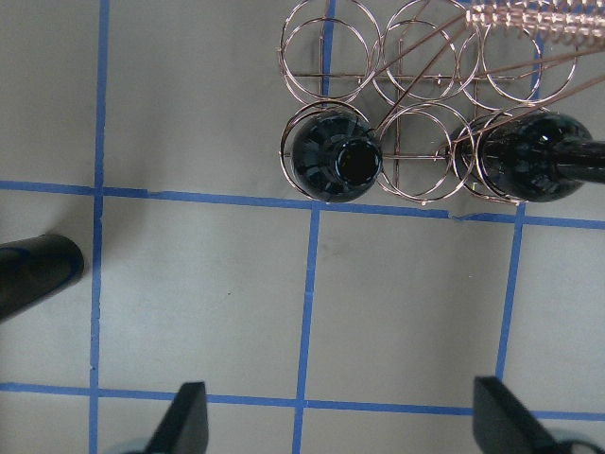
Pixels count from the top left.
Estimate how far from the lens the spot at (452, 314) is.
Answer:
Approximately 51.5 centimeters.
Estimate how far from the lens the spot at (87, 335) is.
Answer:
Approximately 50.6 centimeters.
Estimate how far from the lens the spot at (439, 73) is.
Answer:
Approximately 48.2 centimeters.
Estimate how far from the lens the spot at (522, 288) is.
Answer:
Approximately 51.3 centimeters.
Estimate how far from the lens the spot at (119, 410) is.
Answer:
Approximately 51.7 centimeters.
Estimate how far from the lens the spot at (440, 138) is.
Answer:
Approximately 48.8 centimeters.
